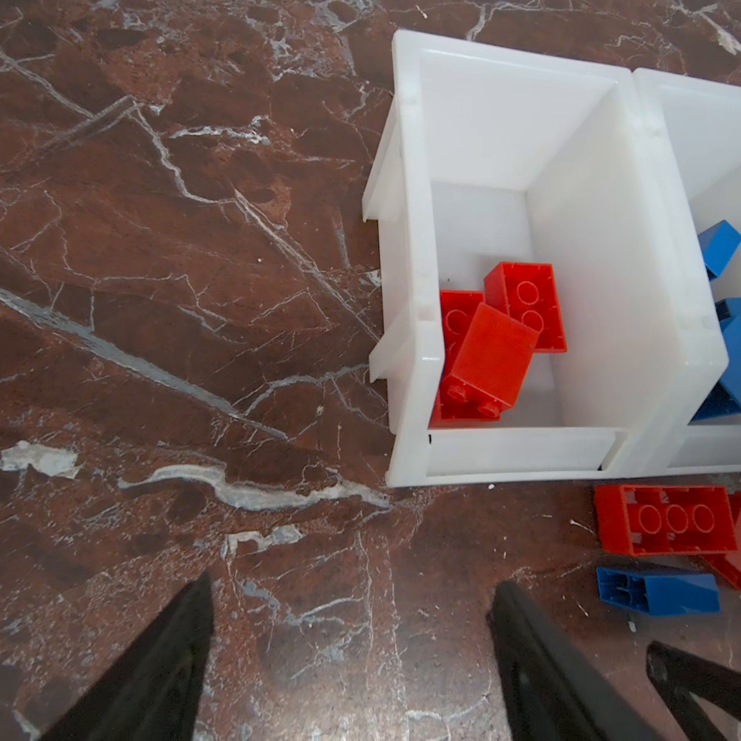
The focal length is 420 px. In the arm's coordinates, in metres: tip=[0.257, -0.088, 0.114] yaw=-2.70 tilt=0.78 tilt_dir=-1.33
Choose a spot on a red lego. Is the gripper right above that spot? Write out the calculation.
Red lego: pixel (656, 520)
Where the gripper would land: (303, 556)
Gap right in the picture ≈ 0.174 m
Gap up in the picture ≈ 0.013 m
Picture right, in the arm's axes = (cos(yaw), sin(yaw)) = (cos(-2.70), sin(-2.70)) = (-0.904, -0.427)
Picture up, in the arm's axes = (-sin(yaw), cos(yaw)) = (0.427, -0.904)
Move = gap right · picture right + gap up · picture up = 0.174 · (-0.904, -0.427) + 0.013 · (0.427, -0.904) = (-0.152, -0.086) m
Target = tip + move = (0.257, -0.088) + (-0.152, -0.086) = (0.105, -0.174) m
Distance to move = √((-0.152)² + (-0.086)²) = 0.175 m
Lined up (within 0.02 m)? 0.175 ≥ 0.02, so no
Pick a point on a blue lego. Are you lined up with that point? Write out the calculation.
Blue lego: pixel (656, 590)
Where the gripper would land: (303, 556)
Gap right in the picture ≈ 0.157 m
Gap up in the picture ≈ -0.014 m
Picture right, in the arm's axes = (cos(yaw), sin(yaw)) = (cos(-2.70), sin(-2.70)) = (-0.904, -0.427)
Picture up, in the arm's axes = (-sin(yaw), cos(yaw)) = (0.427, -0.904)
Move = gap right · picture right + gap up · picture up = 0.157 · (-0.904, -0.427) + (-0.014) · (0.427, -0.904) = (-0.148, -0.054) m
Target = tip + move = (0.257, -0.088) + (-0.148, -0.054) = (0.109, -0.142) m
Distance to move = √((-0.148)² + (-0.054)²) = 0.158 m
Lined up (within 0.02 m)? 0.158 ≥ 0.02, so no
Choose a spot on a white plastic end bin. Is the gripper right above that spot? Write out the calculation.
White plastic end bin: pixel (520, 160)
Where the gripper would land: (303, 556)
Gap right in the picture ≈ 0.118 m
Gap up in the picture ≈ 0.201 m
Picture right, in the arm's axes = (cos(yaw), sin(yaw)) = (cos(-2.70), sin(-2.70)) = (-0.904, -0.427)
Picture up, in the arm's axes = (-sin(yaw), cos(yaw)) = (0.427, -0.904)
Move = gap right · picture right + gap up · picture up = 0.118 · (-0.904, -0.427) + 0.201 · (0.427, -0.904) = (-0.021, -0.232) m
Target = tip + move = (0.257, -0.088) + (-0.021, -0.232) = (0.236, -0.320) m
Distance to move = √((-0.021)² + (-0.232)²) = 0.233 m
Lined up (within 0.02 m)? 0.233 ≥ 0.02, so no
